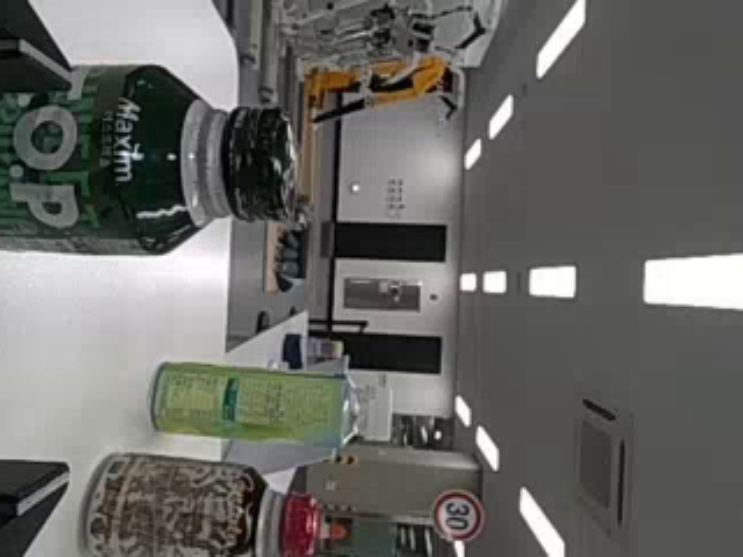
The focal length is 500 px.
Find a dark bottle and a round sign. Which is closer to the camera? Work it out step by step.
Dark bottle: at (175, 507), depth ≈ 28.7 cm
Round sign: at (458, 509), depth ≈ 455.5 cm
Comparison: 28.7 < 455.5
Answer: dark bottle
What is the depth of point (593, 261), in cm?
425.2
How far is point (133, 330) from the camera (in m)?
0.363
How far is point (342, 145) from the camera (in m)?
11.410
